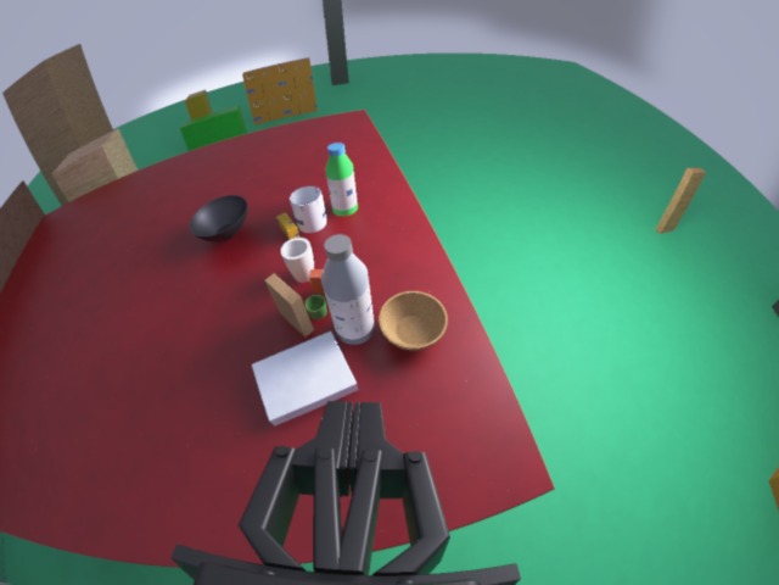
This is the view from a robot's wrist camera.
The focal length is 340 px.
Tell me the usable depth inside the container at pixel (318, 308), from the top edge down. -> 1.9 cm
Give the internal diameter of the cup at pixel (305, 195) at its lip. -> 5.8 cm
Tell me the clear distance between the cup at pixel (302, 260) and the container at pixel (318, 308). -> 5.0 cm
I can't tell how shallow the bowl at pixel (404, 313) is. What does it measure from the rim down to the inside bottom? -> 3.0 cm
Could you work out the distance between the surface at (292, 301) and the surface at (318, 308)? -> 8.9 cm
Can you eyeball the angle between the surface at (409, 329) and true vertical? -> 90°
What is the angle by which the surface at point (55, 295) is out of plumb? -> 90°
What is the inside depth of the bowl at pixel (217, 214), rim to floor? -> 5.0 cm
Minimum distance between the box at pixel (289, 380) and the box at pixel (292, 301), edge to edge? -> 2.2 cm
